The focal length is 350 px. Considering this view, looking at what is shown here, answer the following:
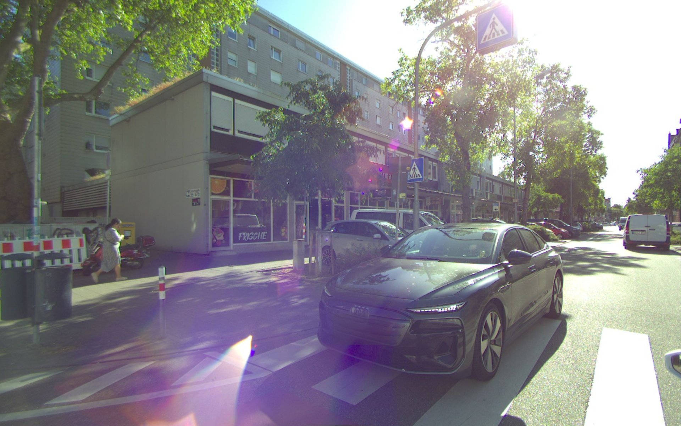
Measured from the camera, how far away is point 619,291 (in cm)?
715

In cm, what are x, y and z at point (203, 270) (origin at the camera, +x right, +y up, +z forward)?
(-394, -149, 985)

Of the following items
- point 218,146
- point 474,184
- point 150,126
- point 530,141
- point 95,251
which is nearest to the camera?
point 95,251

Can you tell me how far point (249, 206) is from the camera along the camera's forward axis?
64.4 ft

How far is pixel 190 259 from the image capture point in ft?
40.8

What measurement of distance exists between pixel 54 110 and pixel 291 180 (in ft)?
91.9

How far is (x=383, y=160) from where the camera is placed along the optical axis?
2468 cm

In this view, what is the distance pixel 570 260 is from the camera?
41.7 ft

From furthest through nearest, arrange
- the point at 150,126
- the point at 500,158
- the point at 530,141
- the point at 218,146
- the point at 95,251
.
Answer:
the point at 500,158 → the point at 530,141 → the point at 150,126 → the point at 218,146 → the point at 95,251

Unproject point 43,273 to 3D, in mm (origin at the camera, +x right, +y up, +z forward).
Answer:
(-3456, -641, 4021)

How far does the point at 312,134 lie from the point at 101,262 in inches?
241

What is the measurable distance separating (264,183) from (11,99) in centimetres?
1540

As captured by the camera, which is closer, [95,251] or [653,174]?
[95,251]

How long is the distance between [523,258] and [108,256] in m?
9.26

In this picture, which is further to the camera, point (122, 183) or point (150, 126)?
point (122, 183)

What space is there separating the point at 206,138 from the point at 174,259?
189 inches

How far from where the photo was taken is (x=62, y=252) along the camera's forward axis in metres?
4.25

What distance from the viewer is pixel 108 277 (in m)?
8.97

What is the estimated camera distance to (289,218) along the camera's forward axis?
1757 cm

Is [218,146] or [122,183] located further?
[122,183]

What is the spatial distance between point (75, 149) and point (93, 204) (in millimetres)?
7450

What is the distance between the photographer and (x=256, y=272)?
9.78 m

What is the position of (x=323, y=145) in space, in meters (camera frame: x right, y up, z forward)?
(-0.52, 1.78, 9.24)
